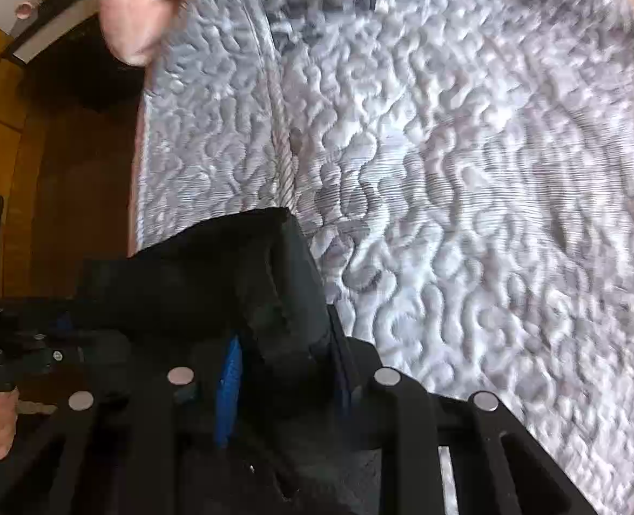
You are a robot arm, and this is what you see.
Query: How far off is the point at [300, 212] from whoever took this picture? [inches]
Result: roughly 9.9 inches
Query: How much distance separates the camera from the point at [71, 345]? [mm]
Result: roughly 134 millimeters
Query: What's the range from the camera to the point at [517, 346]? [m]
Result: roughly 0.208 meters
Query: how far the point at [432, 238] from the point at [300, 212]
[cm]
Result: roughly 10.0 centimeters
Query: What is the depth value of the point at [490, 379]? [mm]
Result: roughly 211 millimeters
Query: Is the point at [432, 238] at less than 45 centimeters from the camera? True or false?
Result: true
